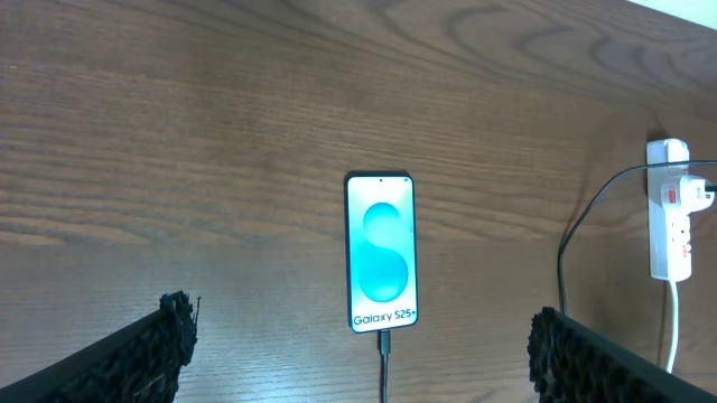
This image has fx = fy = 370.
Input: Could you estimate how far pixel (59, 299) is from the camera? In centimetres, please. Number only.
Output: 28.2
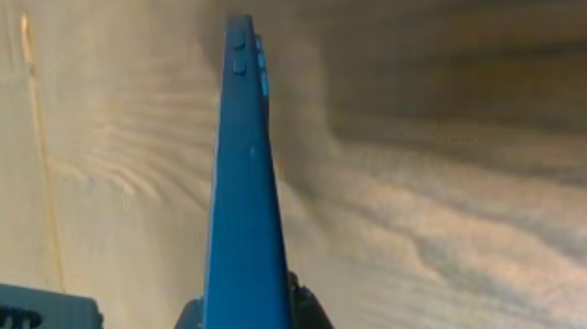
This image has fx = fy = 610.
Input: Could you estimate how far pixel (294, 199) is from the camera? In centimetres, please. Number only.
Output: 24.4
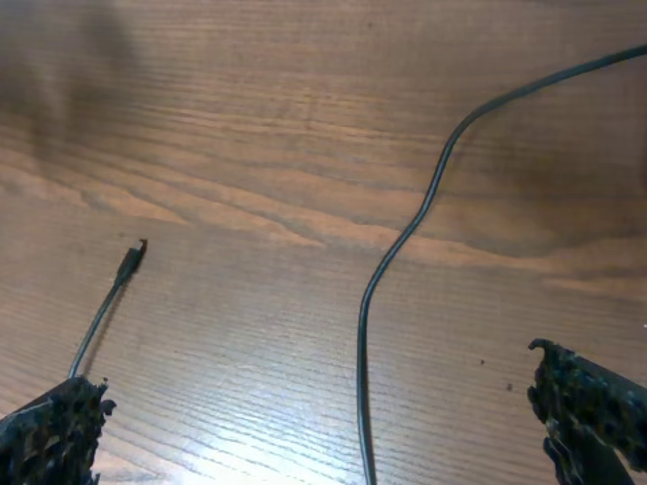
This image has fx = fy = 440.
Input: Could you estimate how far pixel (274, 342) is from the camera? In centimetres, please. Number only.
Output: 29.9
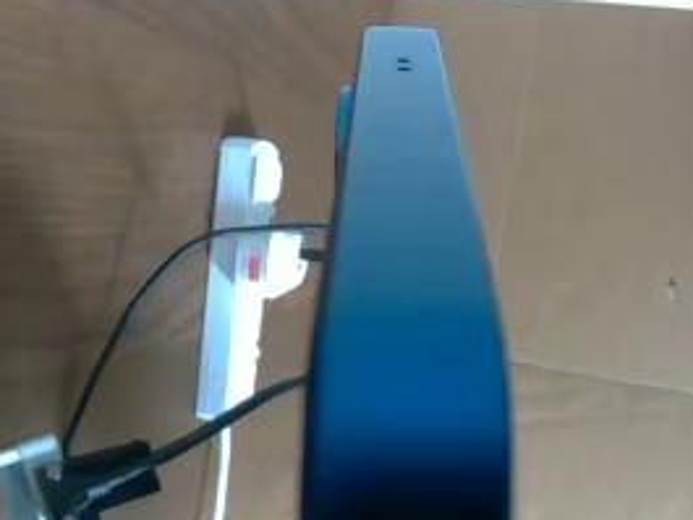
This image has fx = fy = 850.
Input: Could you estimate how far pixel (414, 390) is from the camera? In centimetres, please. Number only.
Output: 5.7
